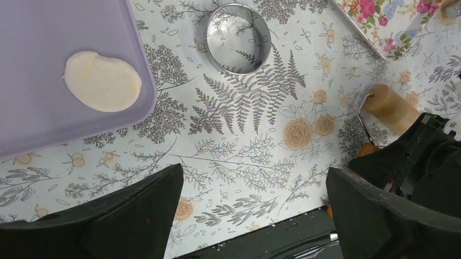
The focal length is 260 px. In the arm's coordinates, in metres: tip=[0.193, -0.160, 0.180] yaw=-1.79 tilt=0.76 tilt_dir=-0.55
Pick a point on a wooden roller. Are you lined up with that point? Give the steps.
Wooden roller: at (386, 105)
Going straight down, the gripper lands at: (213, 134)
Error right in the picture ≈ 0.223 m
Error up in the picture ≈ 0.033 m
Picture right, in the arm's axes = (cos(yaw), sin(yaw)) = (cos(-1.79), sin(-1.79)) = (-0.217, -0.976)
Picture up, in the arm's axes = (-sin(yaw), cos(yaw)) = (0.976, -0.217)
Move = error right × picture right + error up × picture up = 0.223 × (-0.217, -0.976) + 0.033 × (0.976, -0.217) = (-0.016, -0.225) m
New position = tip + move = (0.193, -0.160) + (-0.016, -0.225) = (0.177, -0.385) m
Distance to move = √((-0.016)² + (-0.225)²) = 0.226 m
Lined up (within 0.02 m)? 0.226 ≥ 0.02, so no
